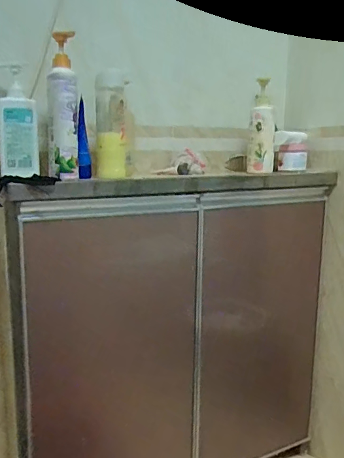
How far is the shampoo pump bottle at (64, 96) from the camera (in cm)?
79.4
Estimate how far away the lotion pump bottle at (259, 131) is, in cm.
102.0
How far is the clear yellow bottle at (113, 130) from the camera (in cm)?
87.3
